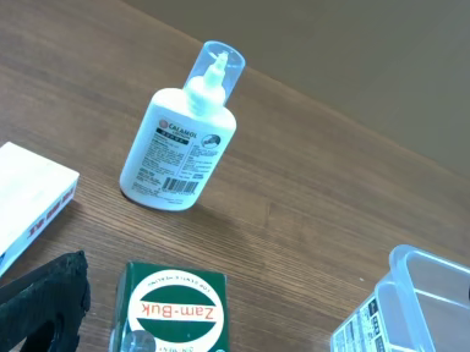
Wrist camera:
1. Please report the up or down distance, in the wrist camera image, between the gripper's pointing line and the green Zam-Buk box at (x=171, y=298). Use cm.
12 centimetres down
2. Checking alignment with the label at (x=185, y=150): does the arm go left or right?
Left
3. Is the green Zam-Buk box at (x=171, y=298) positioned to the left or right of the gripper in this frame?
Left
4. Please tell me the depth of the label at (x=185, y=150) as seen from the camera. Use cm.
28 centimetres
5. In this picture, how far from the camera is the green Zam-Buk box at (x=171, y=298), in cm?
23 centimetres
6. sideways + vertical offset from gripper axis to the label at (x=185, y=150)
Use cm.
7 centimetres left / 6 centimetres down
